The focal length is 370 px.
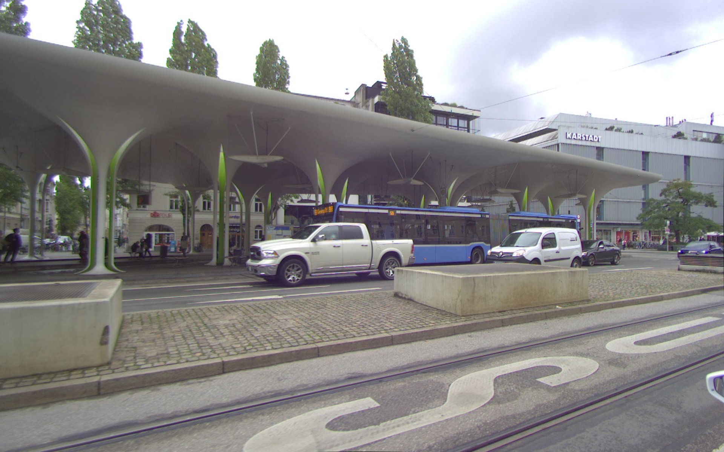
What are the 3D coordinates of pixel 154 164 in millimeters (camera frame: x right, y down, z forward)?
(-17755, -5253, 31415)

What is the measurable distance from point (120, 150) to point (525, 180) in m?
30.8

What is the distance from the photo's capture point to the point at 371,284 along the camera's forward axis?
33.8ft

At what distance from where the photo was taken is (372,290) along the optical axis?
331 inches

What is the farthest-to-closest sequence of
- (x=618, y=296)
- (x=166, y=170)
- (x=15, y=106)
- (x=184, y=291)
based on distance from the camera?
(x=166, y=170) → (x=15, y=106) → (x=184, y=291) → (x=618, y=296)

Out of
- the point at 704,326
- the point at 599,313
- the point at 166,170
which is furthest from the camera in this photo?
the point at 166,170

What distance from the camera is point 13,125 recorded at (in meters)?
17.8

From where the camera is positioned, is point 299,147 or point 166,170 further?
point 166,170

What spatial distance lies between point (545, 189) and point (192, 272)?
34985mm

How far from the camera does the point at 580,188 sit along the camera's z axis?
33.6 meters

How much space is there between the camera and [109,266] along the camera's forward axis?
49.7 feet

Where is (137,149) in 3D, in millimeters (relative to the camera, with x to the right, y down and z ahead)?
(-17512, -5854, 28552)

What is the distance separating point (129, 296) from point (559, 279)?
367 inches

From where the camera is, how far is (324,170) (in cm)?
2148

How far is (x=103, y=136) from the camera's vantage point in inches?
558

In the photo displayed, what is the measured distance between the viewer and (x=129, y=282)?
11558 mm

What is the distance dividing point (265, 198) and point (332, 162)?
2099 centimetres

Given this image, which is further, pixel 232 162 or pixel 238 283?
pixel 232 162

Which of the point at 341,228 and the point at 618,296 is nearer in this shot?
the point at 618,296

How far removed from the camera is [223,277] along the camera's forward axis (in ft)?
42.5

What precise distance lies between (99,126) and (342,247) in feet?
34.0

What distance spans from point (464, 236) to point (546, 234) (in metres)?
5.72

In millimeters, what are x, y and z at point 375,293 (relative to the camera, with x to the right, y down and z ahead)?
(228, 1339, 7973)
